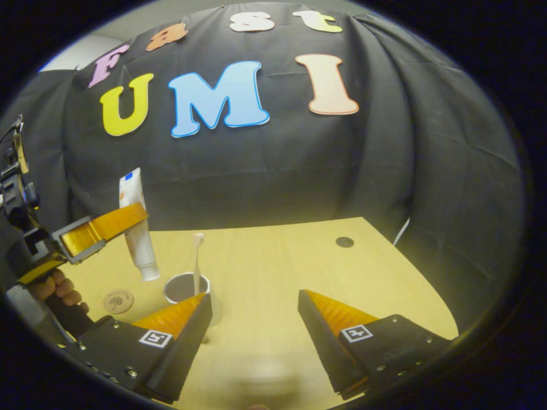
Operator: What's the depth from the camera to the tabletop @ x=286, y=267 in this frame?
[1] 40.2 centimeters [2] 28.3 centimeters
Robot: 1
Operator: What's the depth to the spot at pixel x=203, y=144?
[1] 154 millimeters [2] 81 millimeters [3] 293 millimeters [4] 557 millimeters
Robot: 4
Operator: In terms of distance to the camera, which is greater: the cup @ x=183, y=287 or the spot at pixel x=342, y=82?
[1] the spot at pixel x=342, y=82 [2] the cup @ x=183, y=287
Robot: 1
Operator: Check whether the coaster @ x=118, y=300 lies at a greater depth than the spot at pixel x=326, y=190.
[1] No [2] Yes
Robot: 1
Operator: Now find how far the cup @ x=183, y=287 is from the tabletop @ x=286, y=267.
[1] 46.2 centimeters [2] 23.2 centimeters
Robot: 2
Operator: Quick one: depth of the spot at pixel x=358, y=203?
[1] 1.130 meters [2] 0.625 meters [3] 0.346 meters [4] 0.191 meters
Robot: 2
